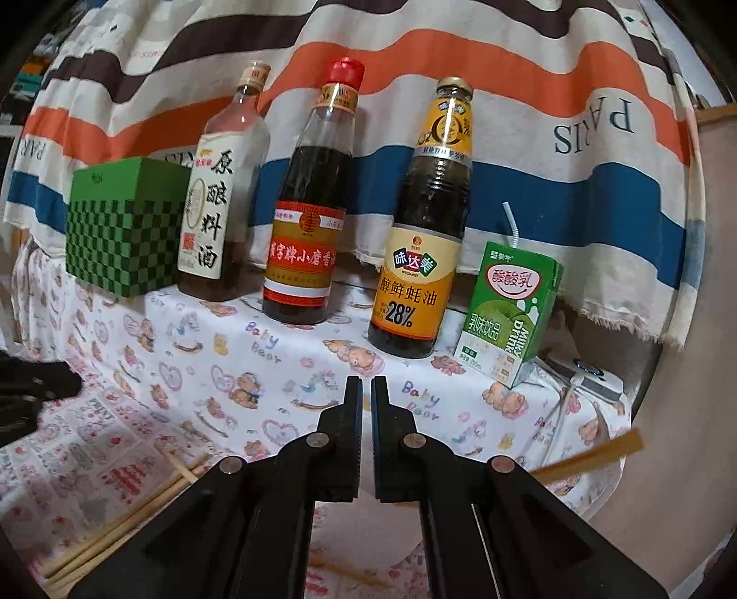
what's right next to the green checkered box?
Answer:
the cooking wine bottle
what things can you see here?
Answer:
three bottles, a drink carton, a green box, wooden sticks, printed cloths
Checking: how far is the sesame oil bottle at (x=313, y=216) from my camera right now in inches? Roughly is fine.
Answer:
9 inches or so.
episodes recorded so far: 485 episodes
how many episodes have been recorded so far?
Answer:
485 episodes
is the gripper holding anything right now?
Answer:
no, it's empty
